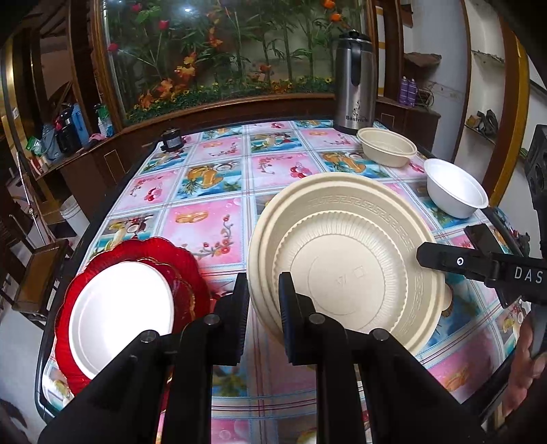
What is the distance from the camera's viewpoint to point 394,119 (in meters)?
1.164

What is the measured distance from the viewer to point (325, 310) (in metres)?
0.141

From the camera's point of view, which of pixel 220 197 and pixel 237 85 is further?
pixel 237 85

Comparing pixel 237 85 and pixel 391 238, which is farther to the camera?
pixel 237 85

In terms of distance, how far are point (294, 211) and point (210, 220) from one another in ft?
0.615

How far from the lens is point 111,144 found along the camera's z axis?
1118 millimetres

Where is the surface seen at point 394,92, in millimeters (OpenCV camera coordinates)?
(999, -1003, 1143)

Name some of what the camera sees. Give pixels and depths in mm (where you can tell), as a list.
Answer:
- white plate (119, 314): 167 mm
- red plate (177, 263): 208 mm
- steel flask (354, 79): 401 mm
- white bowl (454, 191)
- beige bowl (386, 147)
- flowered tabletop (212, 191): 366 mm

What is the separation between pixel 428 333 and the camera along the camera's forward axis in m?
0.093

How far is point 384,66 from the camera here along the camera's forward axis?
1.087 m

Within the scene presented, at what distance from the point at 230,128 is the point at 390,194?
581 mm

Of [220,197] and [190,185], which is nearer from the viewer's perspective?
[220,197]

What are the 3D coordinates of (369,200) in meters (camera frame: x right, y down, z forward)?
(0.087, -0.019, 0.157)

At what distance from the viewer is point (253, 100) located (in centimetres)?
114.0

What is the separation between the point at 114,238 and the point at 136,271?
0.173m

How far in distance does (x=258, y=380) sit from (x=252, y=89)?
142.8cm

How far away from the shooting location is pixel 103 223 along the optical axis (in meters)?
0.336

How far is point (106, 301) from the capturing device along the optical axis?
0.170 metres
